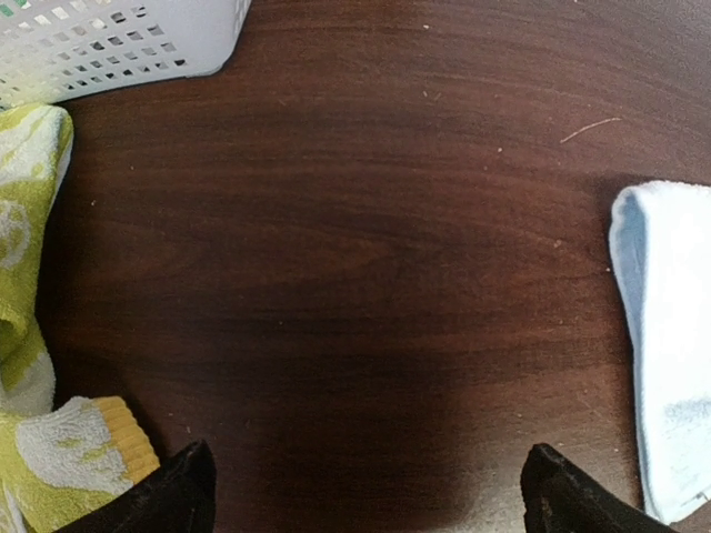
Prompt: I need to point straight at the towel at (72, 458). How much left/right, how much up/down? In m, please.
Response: left by 0.10 / down by 0.01

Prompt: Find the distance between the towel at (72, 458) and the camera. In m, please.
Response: 0.09

